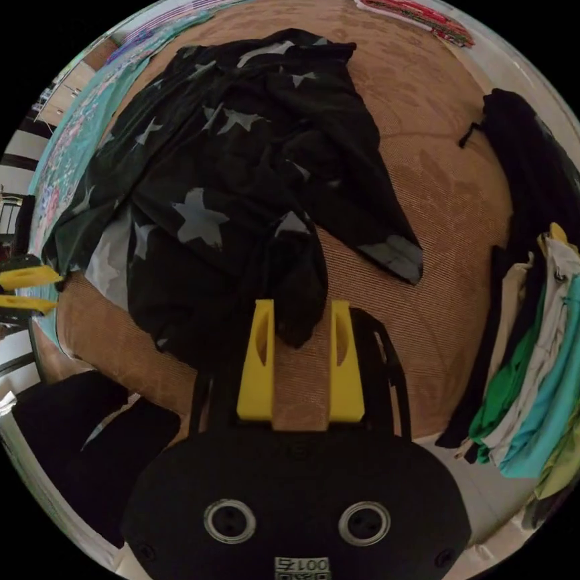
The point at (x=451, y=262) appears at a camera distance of 182 mm.
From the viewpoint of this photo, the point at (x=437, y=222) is 181 mm away.
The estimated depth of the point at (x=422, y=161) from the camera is 177 mm.
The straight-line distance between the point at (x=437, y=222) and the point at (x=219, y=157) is 268 mm.
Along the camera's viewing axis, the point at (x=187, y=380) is 192 mm out.
